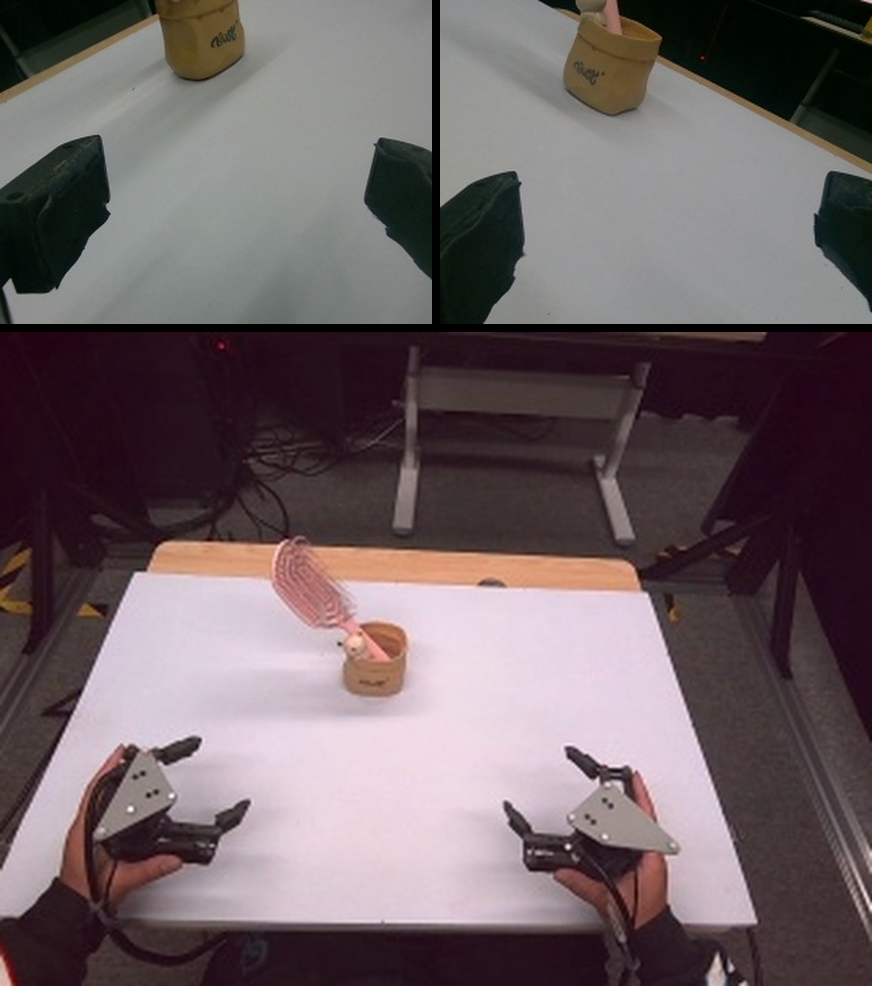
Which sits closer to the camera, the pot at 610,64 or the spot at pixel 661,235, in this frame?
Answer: Closer: the spot at pixel 661,235
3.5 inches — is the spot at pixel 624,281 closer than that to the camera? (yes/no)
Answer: no
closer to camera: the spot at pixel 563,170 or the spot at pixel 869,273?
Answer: The spot at pixel 869,273 is closer to the camera.
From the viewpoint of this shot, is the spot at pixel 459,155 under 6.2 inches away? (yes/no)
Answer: no
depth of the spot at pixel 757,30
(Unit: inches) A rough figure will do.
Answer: Approximately 66 inches.
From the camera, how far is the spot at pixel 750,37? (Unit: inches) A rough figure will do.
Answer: It's roughly 67 inches from the lens.
